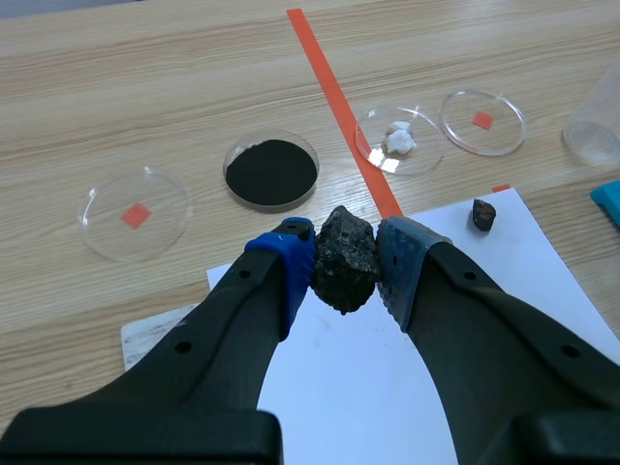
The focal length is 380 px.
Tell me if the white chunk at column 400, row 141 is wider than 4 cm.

Nope

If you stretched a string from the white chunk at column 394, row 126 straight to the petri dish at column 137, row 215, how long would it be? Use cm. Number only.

25.2

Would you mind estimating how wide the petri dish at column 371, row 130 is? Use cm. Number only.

9.0

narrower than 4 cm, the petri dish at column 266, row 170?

Nope

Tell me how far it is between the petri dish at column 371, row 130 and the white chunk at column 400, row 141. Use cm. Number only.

3.5

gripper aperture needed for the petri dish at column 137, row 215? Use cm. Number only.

9.1

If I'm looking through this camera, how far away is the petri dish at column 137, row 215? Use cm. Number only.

32.3

